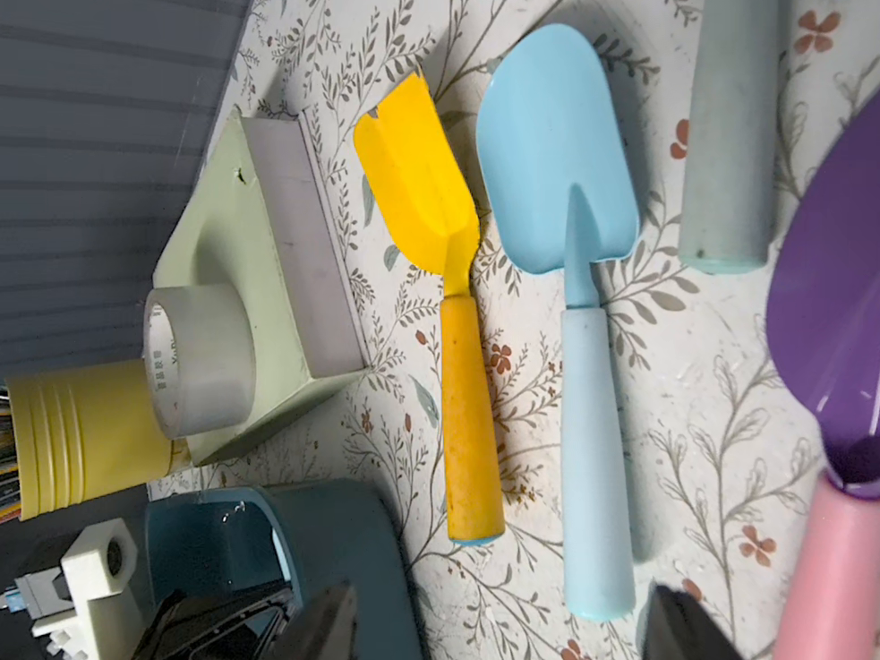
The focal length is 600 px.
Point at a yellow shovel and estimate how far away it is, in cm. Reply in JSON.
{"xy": [399, 143], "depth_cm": 30.1}
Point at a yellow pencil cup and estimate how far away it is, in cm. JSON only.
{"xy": [95, 445], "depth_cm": 50.7}
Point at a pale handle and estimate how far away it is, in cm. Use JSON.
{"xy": [823, 655], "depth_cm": 15.8}
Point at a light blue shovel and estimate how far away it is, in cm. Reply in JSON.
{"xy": [554, 169], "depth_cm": 23.8}
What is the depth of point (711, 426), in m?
0.205
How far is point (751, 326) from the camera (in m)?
0.192
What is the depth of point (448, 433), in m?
0.271
